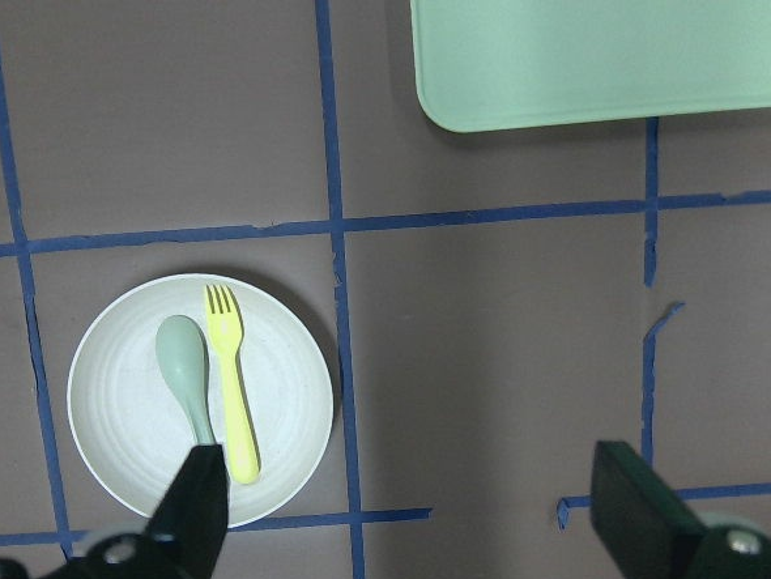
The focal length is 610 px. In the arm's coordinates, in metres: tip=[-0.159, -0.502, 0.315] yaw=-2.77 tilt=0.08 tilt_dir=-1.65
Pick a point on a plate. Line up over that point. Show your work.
Plate: pixel (131, 428)
Where the gripper would land: (373, 307)
Gap right in the image ≈ -0.197 m
Gap up in the image ≈ -0.094 m
Image right, in the arm's axes = (cos(yaw), sin(yaw)) = (cos(-2.77), sin(-2.77)) = (-0.932, -0.363)
Image up, in the arm's axes = (-sin(yaw), cos(yaw)) = (0.363, -0.932)
Move = gap right × image right + gap up × image up = -0.197 × (-0.932, -0.363) + (-0.094) × (0.363, -0.932) = (0.149, 0.159) m
Goal = tip + move = (-0.159, -0.502) + (0.149, 0.159) = (-0.010, -0.343) m
Distance to move = √(0.149² + 0.159²) = 0.218 m
Lined up to begin with (within 0.02 m)? 0.218 ≥ 0.02, so no
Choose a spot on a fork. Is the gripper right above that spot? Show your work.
Fork: pixel (220, 303)
Where the gripper would land: (373, 307)
Gap right in the image ≈ -0.119 m
Gap up in the image ≈ 0.007 m
Image right, in the arm's axes = (cos(yaw), sin(yaw)) = (cos(-2.77), sin(-2.77)) = (-0.932, -0.363)
Image up, in the arm's axes = (-sin(yaw), cos(yaw)) = (0.363, -0.932)
Move = gap right × image right + gap up × image up = -0.119 × (-0.932, -0.363) + 0.007 × (0.363, -0.932) = (0.113, 0.037) m
Goal = tip + move = (-0.159, -0.502) + (0.113, 0.037) = (-0.046, -0.465) m
Distance to move = √(0.113² + 0.037²) = 0.119 m
Lined up (within 0.02 m)? 0.119 ≥ 0.02, so no
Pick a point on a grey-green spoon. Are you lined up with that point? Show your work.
Grey-green spoon: pixel (179, 343)
Where the gripper would land: (373, 307)
Gap right in the image ≈ -0.153 m
Gap up in the image ≈ -0.024 m
Image right, in the arm's axes = (cos(yaw), sin(yaw)) = (cos(-2.77), sin(-2.77)) = (-0.932, -0.363)
Image up, in the arm's axes = (-sin(yaw), cos(yaw)) = (0.363, -0.932)
Move = gap right × image right + gap up × image up = -0.153 × (-0.932, -0.363) + (-0.024) × (0.363, -0.932) = (0.134, 0.078) m
Goal = tip + move = (-0.159, -0.502) + (0.134, 0.078) = (-0.025, -0.424) m
Distance to move = √(0.134² + 0.078²) = 0.155 m
Lined up (within 0.02 m)? 0.155 ≥ 0.02, so no
